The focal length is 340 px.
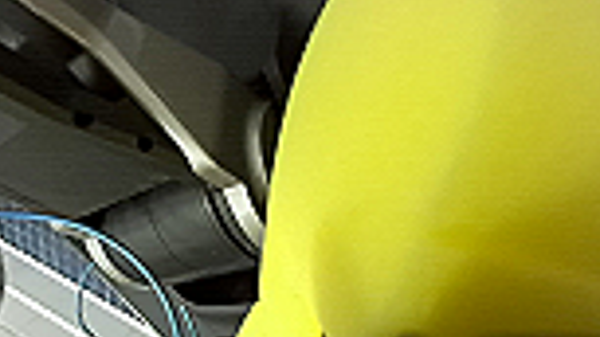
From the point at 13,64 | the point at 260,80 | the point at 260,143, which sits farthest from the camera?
the point at 260,80

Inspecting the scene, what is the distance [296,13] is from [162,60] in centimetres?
10.9

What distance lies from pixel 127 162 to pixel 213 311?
20.5 centimetres

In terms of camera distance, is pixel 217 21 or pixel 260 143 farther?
pixel 217 21

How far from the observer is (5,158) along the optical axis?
0.19 meters

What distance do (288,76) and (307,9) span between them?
0.183 ft

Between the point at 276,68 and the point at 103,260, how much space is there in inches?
8.47

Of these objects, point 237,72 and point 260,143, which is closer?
point 260,143

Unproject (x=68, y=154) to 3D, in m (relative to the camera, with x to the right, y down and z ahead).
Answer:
(-0.124, -0.007, 0.183)

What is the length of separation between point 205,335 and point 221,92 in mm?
302

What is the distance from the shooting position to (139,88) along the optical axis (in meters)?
0.18

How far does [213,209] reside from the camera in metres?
0.21

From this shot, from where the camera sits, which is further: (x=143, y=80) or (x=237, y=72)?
(x=237, y=72)

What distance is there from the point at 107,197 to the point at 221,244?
0.08m

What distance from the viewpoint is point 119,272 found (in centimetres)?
28.2

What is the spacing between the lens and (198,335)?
391 mm

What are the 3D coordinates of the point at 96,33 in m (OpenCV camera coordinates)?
(-0.102, -0.068, 0.173)

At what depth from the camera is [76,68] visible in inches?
7.22

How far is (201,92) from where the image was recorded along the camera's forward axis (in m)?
0.20

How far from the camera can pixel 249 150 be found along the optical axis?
0.684ft

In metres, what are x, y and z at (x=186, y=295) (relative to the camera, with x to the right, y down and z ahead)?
(-0.115, 0.129, 0.342)

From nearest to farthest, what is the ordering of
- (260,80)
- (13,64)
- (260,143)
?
(13,64) < (260,143) < (260,80)

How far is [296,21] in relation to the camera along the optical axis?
0.25 m
